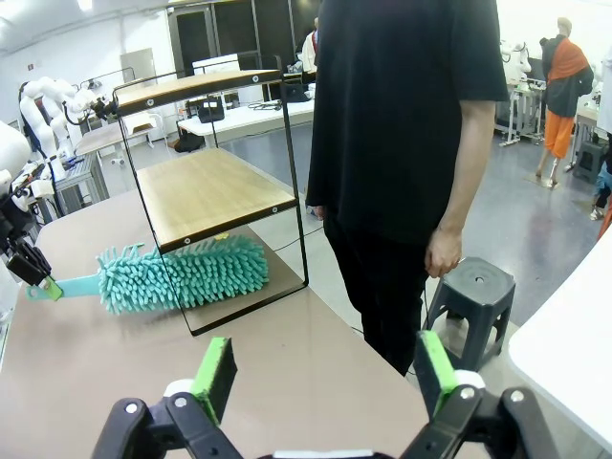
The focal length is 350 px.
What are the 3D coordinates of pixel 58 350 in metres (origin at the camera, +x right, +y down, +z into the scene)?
(-0.436, 0.196, 0.471)

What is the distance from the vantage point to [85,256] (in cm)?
73.4

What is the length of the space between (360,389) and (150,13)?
6.507m

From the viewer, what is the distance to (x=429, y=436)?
0.249 ft

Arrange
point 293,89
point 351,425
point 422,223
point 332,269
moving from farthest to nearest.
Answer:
point 293,89 → point 332,269 → point 422,223 → point 351,425

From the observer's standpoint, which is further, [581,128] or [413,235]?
[581,128]

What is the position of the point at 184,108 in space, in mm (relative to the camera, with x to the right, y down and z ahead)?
(-1822, -1930, 4640)

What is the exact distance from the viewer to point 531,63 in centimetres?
335.4

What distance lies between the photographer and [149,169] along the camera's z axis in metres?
0.705

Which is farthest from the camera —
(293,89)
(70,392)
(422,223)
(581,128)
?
(581,128)

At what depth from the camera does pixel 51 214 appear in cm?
211.0

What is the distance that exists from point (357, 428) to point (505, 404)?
1.023 ft

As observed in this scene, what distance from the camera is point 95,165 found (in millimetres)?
2222

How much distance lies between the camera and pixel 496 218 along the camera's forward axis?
7.129 feet

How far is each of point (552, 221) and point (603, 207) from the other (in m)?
0.543

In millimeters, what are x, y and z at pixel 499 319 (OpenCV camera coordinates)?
(749, 315, 1174)

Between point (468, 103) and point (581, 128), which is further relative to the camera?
point (581, 128)

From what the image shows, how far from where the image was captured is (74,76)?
14.210 ft

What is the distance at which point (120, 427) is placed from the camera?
0.255 ft

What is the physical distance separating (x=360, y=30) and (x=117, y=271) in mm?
562

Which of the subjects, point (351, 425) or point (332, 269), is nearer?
point (351, 425)

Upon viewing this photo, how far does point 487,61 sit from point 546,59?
2.667 m

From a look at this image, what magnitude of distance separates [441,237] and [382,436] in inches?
14.37
